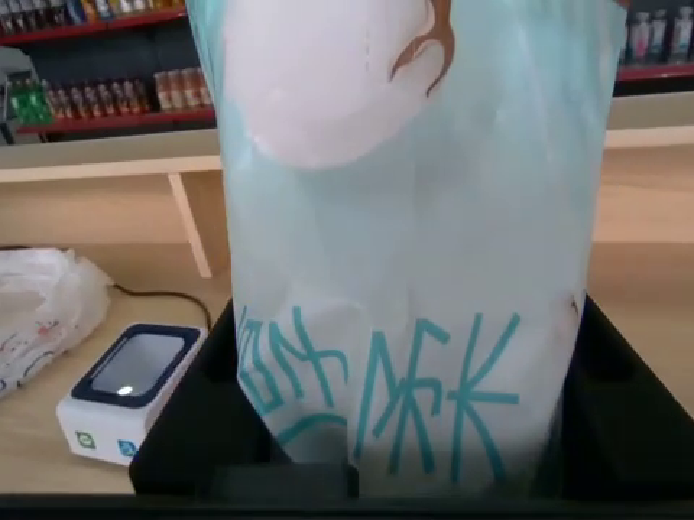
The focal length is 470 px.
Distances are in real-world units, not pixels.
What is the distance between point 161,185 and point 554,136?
75.6 cm

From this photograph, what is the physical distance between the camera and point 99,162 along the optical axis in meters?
0.636

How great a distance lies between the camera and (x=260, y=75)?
0.220 feet

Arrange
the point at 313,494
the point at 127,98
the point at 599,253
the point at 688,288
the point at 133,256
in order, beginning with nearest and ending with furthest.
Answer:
the point at 313,494, the point at 688,288, the point at 599,253, the point at 133,256, the point at 127,98

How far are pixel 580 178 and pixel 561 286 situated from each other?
1.6 centimetres

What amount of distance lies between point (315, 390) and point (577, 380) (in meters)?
0.044

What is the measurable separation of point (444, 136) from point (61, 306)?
614 mm

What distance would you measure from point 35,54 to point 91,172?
2.225 metres

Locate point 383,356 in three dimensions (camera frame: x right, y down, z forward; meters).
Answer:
(0.006, 0.014, 0.070)

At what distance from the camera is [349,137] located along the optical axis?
6.5cm

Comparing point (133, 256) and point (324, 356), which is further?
point (133, 256)

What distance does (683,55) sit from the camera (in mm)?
1477

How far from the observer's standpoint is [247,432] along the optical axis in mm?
75

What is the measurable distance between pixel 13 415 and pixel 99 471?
147mm

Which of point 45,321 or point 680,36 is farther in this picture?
point 680,36

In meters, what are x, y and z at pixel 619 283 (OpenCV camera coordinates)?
(0.313, 0.027, 0.526)

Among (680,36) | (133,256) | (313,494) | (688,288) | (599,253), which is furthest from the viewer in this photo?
(680,36)

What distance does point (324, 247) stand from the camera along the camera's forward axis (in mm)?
69

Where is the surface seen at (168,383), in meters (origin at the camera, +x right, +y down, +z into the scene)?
(-0.147, 0.102, 0.398)

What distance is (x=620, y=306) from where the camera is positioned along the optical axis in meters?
0.493

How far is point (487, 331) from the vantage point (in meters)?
0.069

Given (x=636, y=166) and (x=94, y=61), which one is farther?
(x=94, y=61)

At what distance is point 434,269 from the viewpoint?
0.223 feet
